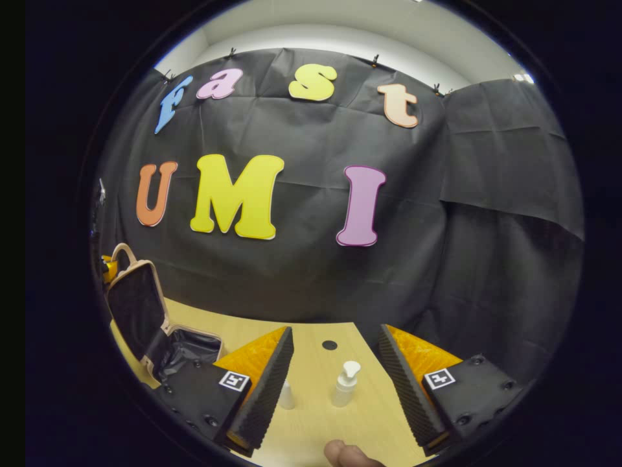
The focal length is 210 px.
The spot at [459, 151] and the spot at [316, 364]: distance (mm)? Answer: Roughly 1106mm in a straight line.
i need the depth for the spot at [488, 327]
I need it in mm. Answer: About 521mm.
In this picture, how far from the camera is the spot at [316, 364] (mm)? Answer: Somewhere near 539mm.
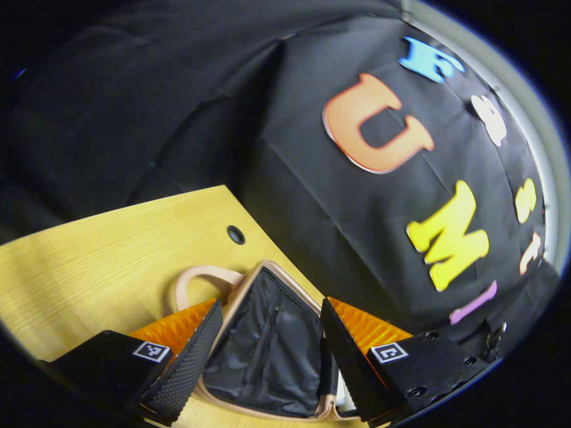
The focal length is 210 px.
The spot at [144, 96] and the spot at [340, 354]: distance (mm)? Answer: Roughly 515mm in a straight line.
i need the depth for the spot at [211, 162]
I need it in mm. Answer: About 494mm.
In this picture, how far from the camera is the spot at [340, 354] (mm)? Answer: Somewhere near 81mm.
